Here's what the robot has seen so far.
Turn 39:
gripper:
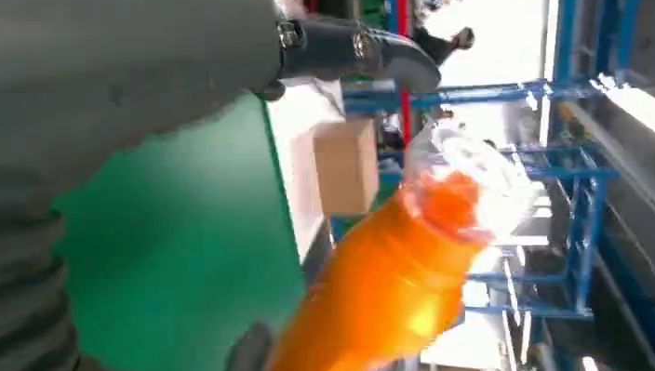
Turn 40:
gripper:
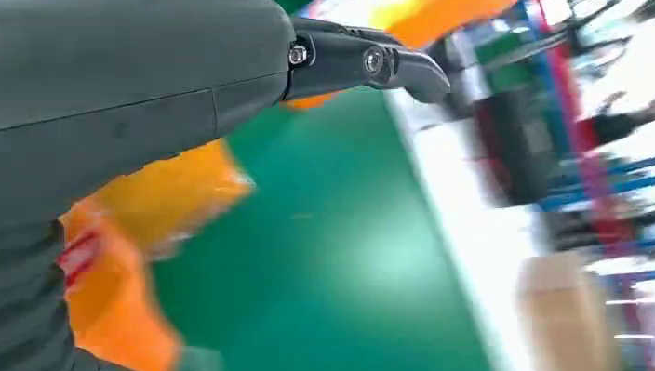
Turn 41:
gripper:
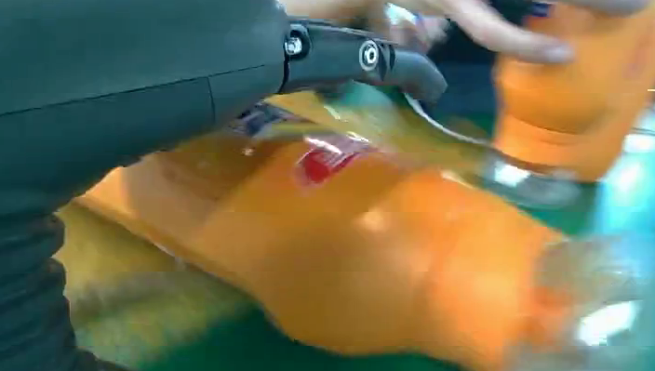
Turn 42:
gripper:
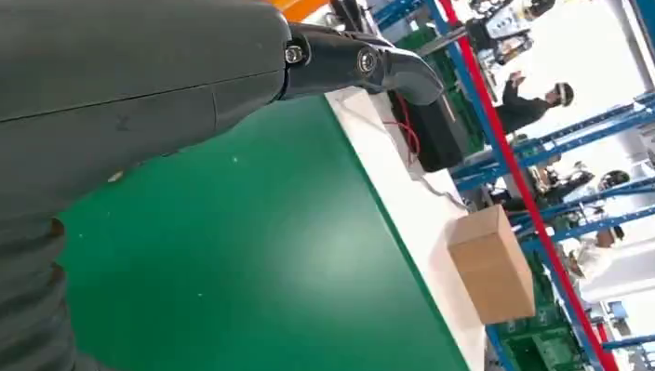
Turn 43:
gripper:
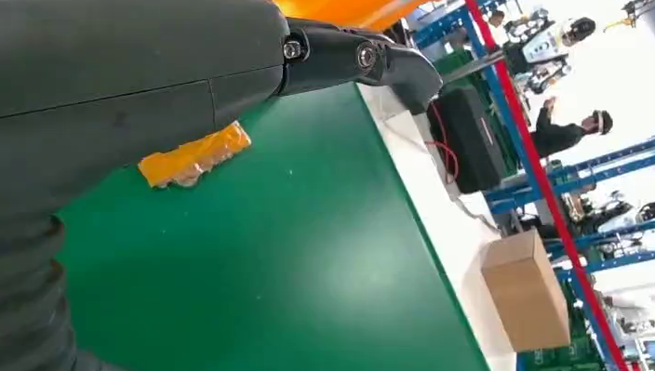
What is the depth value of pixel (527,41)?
About 338.5 cm.
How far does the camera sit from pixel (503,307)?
Depth: 89.8 cm.
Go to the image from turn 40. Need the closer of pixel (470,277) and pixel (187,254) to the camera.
It's pixel (187,254).
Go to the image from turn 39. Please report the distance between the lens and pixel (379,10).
Its depth is about 223.4 cm.
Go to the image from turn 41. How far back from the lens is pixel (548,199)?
28.0 cm, roughly.
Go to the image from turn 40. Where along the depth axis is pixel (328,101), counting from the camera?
I'd say 46.2 cm.
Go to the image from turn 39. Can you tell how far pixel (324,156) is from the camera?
Depth: 101.1 cm.
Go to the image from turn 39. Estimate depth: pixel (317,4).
It's 95.0 cm away.
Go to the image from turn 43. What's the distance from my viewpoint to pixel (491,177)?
Depth: 94.0 cm.
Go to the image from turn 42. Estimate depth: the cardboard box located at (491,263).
Estimated at 88.3 cm.
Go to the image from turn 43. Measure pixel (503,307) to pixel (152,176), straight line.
Around 85.7 cm.
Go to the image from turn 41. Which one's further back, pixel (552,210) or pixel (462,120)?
Looks like pixel (462,120).
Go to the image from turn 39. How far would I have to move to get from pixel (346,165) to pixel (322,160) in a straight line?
It comes to 6.4 cm.
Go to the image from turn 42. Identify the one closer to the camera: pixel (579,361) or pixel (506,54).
Closer: pixel (579,361)
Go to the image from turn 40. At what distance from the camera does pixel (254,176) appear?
33.7 cm.
